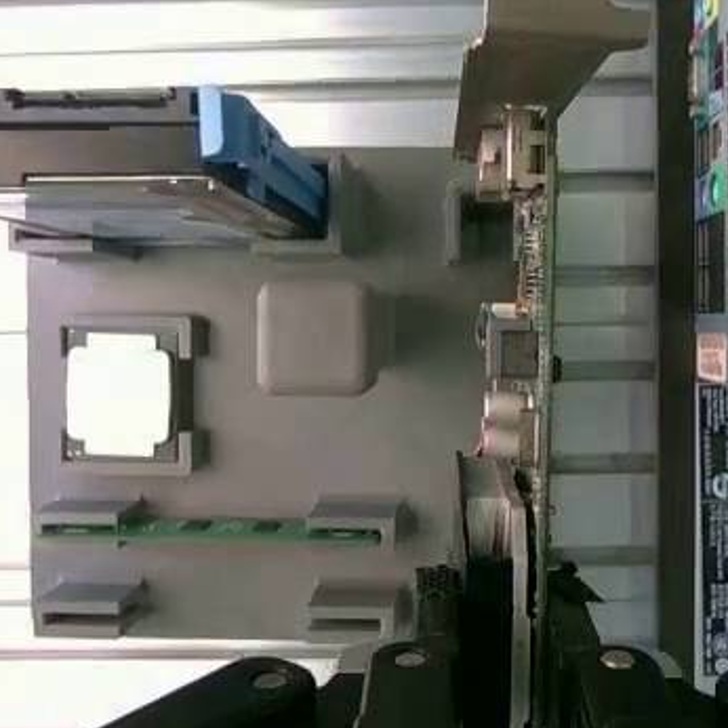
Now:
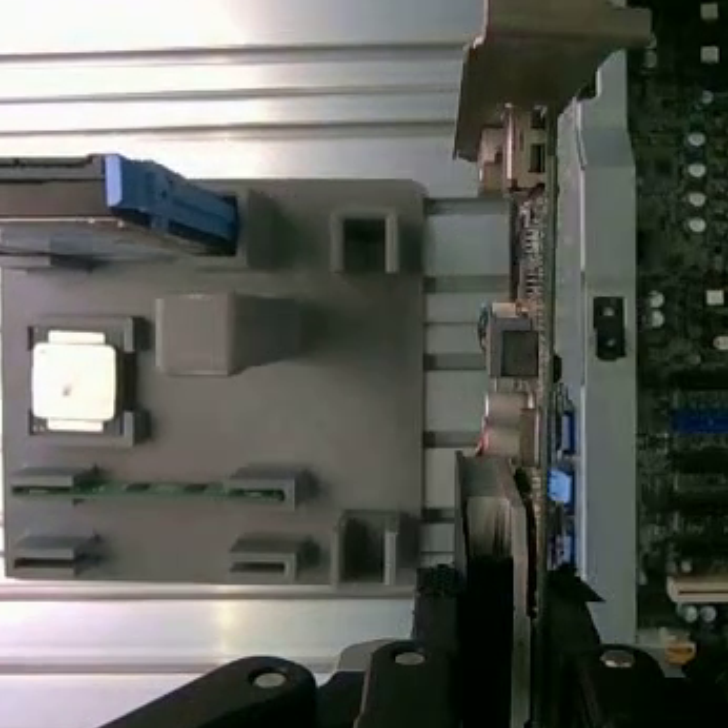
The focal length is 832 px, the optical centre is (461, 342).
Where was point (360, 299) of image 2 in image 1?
[468, 295]
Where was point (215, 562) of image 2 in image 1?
[292, 618]
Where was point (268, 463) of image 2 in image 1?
[354, 496]
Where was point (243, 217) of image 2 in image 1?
[333, 192]
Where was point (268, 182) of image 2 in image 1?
[362, 150]
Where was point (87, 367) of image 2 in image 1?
[134, 377]
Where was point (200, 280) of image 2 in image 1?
[280, 271]
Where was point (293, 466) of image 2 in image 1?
[387, 499]
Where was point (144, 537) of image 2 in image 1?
[202, 585]
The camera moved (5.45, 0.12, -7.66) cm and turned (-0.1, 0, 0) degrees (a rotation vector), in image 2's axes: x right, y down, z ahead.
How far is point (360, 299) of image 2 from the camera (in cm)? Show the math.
In image 1: (468, 295)
Lens distortion: small
Without the rotation = (468, 295) rotated by (0.1, 0, 0) degrees = (468, 294)
Disparity in x = 468 - 360 = 108 px
Pixels from centre = 468 - 461 = 7 px
Depth = (focal length * move right - pixels from centre * move ahead) / disparity = (832 * 5.45 - 7 * (-7.66)) / 108 = (4534.4 - (-53.62)) / 108 = 4588.02 / 108 = 42.5 cm
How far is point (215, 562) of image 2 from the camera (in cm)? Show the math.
In image 1: (292, 618)
Lens distortion: small
Without the rotation = (292, 618) rotated by (0.1, 0, 0) degrees = (292, 616)
Disparity in x = 292 - 215 = 77 px
Pixels from centre = 292 - 461 = -169 px
Depth = (focal length * move right - pixels from centre * move ahead) / disparity = (832 * 5.45 - (-169) * (-7.66)) / 77 = (4534.4 - 1294.54) / 77 = 3239.86 / 77 = 42.1 cm
